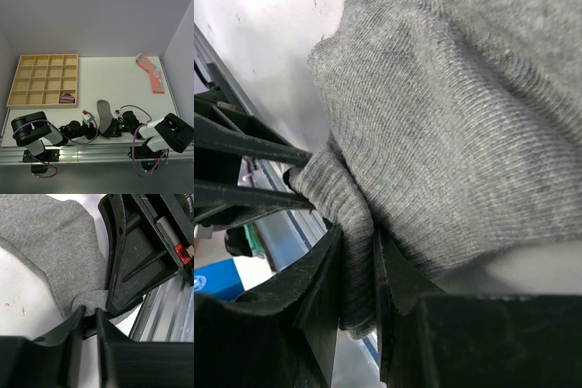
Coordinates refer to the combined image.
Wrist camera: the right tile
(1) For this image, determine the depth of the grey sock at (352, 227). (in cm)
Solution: about 12.9 centimeters
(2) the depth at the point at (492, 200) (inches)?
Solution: about 3.2 inches
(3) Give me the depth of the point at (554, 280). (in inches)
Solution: about 3.2 inches
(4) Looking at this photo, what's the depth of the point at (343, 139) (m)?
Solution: about 0.130 meters
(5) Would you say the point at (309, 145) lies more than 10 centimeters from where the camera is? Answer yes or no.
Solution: yes
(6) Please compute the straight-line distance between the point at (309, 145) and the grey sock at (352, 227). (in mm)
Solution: about 105 millimeters
